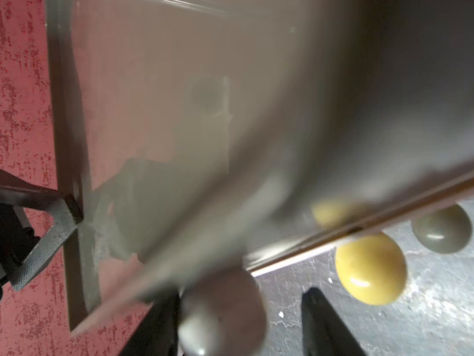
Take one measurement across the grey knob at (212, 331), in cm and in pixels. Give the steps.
Actual size ≈ 2.6 cm
Edges: (180, 346), (265, 307)
Size in the image = √((265 - 180)² + (346 - 307)²) = 94 px
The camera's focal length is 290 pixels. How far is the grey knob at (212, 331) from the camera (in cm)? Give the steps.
Depth = focal length × actual size / size in the image = 290 × 2.6 / 94 = 8.0 cm
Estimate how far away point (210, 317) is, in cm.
8.2
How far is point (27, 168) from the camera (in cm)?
61.8
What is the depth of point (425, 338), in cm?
22.0
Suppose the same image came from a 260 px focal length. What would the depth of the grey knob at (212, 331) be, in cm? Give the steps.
Depth = focal length × actual size / size in the image = 260 × 2.6 / 94 = 7.2 cm
